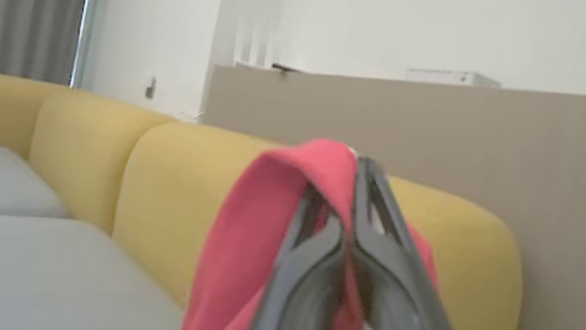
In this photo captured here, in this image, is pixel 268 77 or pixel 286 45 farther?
pixel 286 45

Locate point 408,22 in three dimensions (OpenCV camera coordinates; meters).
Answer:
(0.343, -0.423, 1.392)

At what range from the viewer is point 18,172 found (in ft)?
6.068

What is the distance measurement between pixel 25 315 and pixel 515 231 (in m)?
0.815

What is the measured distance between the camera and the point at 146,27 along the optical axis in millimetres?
2323

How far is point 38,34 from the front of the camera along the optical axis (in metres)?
3.159

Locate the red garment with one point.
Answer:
(245, 280)

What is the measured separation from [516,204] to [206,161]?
26.75 inches

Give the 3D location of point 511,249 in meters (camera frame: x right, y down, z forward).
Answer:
(0.350, 0.138, 0.758)

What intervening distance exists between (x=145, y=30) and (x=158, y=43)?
0.619 ft

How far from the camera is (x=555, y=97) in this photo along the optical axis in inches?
31.59

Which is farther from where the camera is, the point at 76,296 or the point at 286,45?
the point at 286,45

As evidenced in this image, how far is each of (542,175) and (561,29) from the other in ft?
1.389

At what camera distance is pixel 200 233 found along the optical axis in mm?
1073

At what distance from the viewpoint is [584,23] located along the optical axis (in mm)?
980

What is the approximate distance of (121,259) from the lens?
1169 mm

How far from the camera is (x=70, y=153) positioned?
6.163ft

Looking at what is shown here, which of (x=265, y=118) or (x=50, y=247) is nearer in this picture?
(x=50, y=247)
